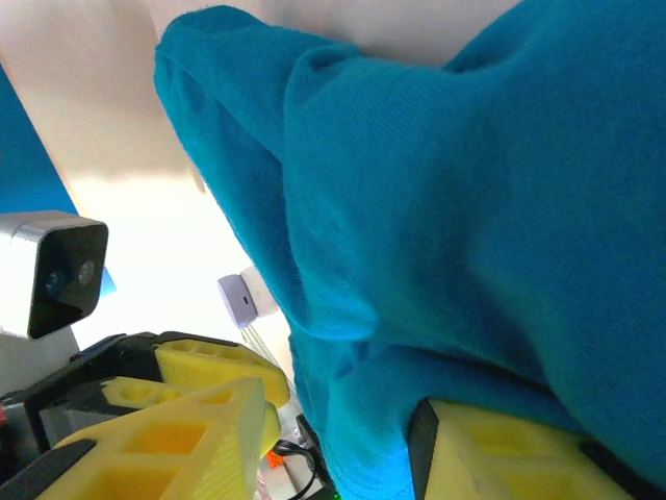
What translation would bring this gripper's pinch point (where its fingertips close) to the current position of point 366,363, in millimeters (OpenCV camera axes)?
(7, -8, -1)

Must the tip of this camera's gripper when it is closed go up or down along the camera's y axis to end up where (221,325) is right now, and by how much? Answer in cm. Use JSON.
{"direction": "down", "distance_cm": 7.4}

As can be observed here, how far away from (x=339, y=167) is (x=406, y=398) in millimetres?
47

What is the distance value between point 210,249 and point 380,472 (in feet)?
1.513

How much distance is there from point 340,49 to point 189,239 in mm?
459

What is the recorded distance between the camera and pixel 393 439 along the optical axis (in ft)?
0.290

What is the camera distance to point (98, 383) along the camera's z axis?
6.15 inches

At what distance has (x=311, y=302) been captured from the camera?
96 millimetres

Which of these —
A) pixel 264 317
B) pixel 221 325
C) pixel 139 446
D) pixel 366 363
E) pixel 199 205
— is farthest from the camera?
pixel 221 325

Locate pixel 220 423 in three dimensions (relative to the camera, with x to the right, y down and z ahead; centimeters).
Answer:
(-1.9, 2.9, 6.9)

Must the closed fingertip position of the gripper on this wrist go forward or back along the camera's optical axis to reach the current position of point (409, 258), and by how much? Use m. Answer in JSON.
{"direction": "back", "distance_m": 0.025}

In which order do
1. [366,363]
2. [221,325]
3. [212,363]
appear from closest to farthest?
[366,363] < [212,363] < [221,325]

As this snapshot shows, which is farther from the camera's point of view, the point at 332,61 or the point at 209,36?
the point at 209,36

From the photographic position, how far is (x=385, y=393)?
0.282ft

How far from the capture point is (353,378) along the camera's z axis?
0.095 m

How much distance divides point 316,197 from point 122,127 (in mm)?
419

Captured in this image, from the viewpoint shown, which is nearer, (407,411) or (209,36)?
(407,411)

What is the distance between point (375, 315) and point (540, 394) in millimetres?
32

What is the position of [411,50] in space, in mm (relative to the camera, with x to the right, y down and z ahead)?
(20, -49, 100)

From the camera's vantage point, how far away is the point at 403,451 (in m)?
0.092

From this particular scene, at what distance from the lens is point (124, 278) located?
1.587 feet

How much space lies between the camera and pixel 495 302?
0.211 ft

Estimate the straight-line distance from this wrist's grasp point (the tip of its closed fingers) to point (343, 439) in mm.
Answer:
21

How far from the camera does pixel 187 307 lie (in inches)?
21.50

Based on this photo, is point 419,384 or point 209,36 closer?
point 419,384

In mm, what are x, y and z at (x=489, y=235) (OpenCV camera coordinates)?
(24, -2, 61)
